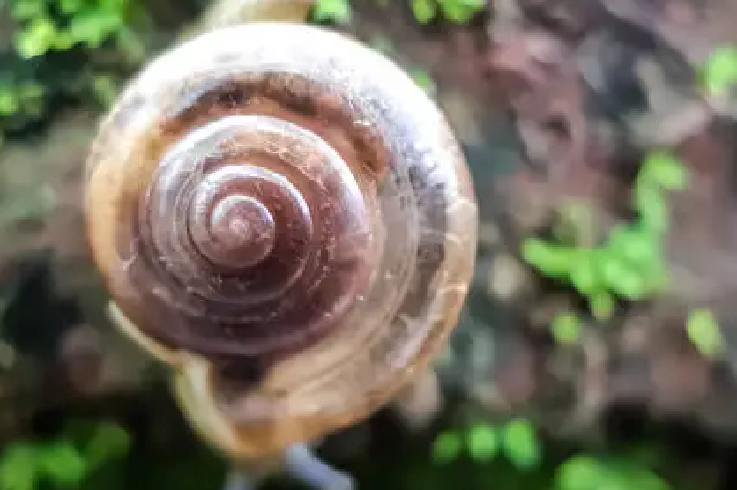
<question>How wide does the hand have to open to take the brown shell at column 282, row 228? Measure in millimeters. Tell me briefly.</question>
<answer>Something like 12 mm.</answer>
